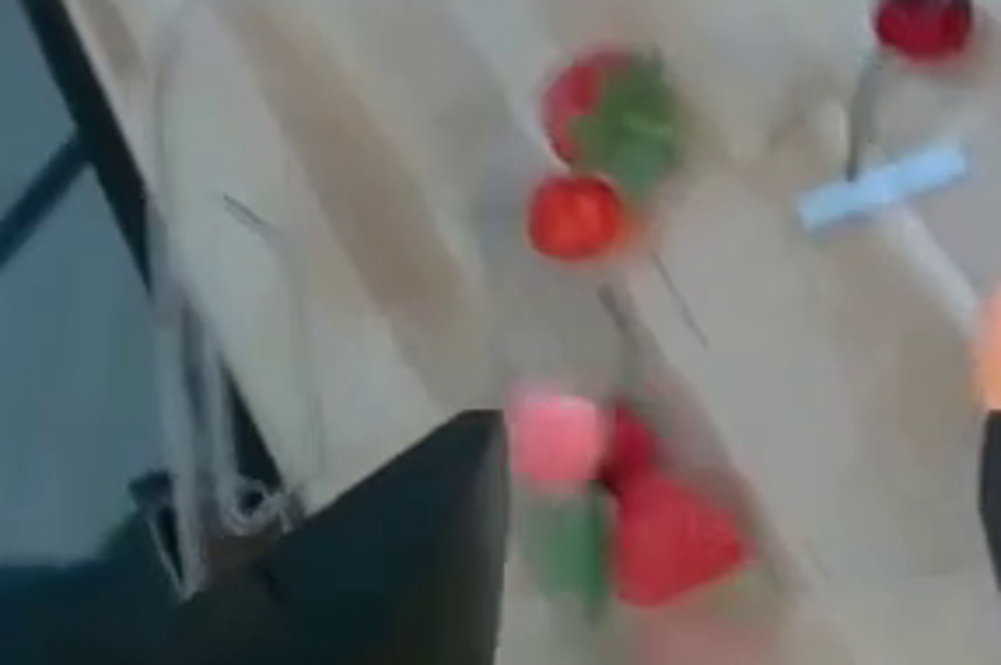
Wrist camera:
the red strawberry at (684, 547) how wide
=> 2.8 cm
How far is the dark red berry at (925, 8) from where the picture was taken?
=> 26.3 cm
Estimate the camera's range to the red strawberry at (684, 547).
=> 27.8 cm
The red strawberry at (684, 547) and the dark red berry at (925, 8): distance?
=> 14.0 cm
